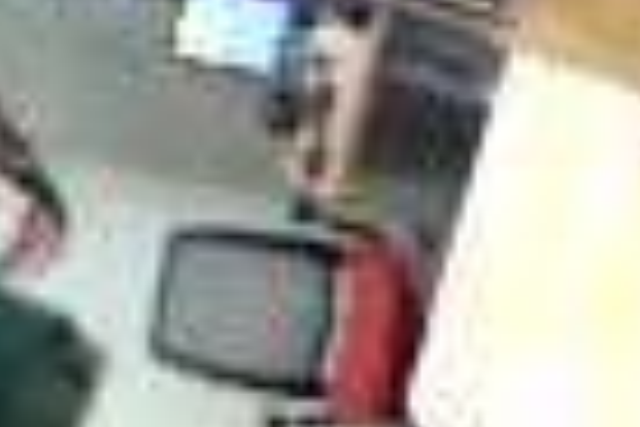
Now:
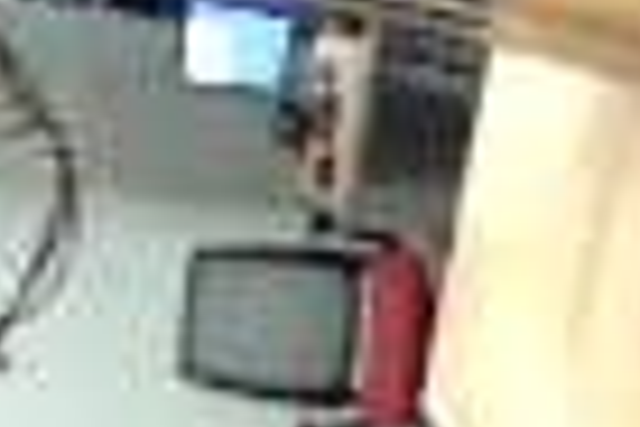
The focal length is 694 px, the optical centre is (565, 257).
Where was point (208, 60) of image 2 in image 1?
[202, 38]
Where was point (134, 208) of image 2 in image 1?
[118, 182]
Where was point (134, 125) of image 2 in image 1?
[124, 98]
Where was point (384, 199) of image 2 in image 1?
[376, 193]
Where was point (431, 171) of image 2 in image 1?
[429, 170]
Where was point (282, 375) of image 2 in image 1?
[256, 363]
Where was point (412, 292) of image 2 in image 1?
[395, 289]
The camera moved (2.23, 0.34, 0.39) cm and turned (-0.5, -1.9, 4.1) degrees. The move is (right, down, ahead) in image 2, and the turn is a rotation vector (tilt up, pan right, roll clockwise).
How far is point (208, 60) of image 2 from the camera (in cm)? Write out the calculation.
Match in image 1: (202, 38)
Lens distortion: too large to triangulate
Depth by eye ≈ 187.2 cm
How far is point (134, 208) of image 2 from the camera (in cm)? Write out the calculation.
Match in image 1: (118, 182)
Lens distortion: too large to triangulate
Depth by eye ≈ 214.2 cm
